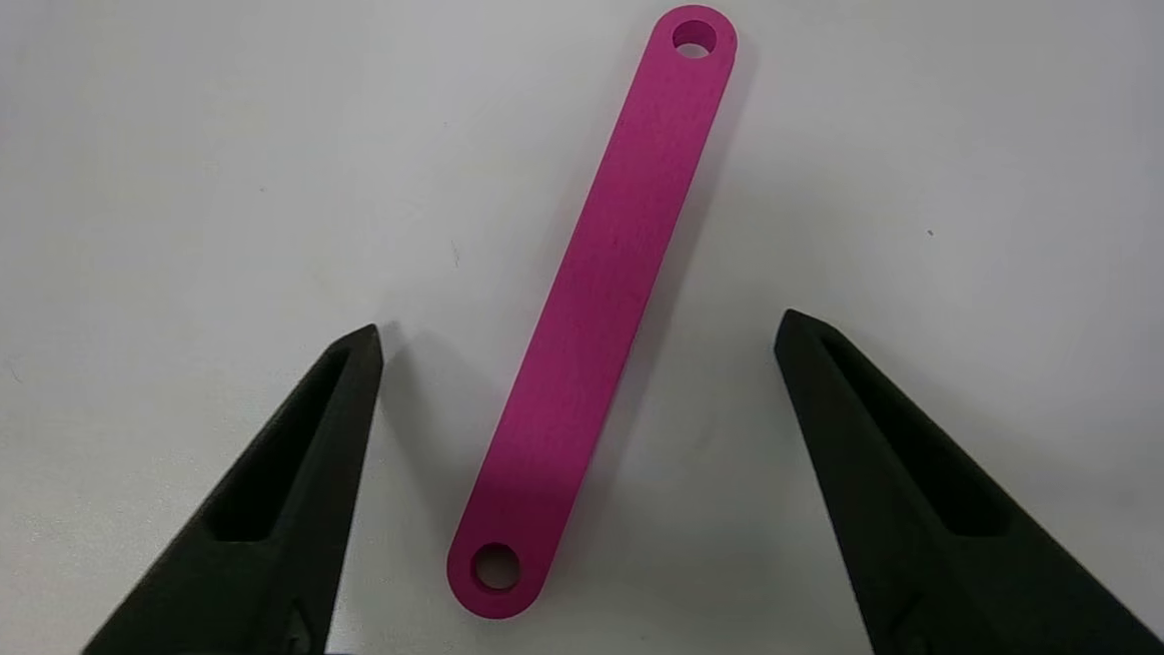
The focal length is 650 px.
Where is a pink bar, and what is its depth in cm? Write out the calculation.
Position in the image: (584, 337)
Opposite edges: (550, 294), (637, 328)
Span in pixels = sqrt((637 - 550)^2 + (328 - 294)^2) = 93 px
Real span: about 1.8 cm
Depth = focal length * real span / span in pixels = 650 * 1.8 / 93 = 12.6 cm
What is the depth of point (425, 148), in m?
0.144
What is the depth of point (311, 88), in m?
0.149
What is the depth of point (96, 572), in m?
0.129
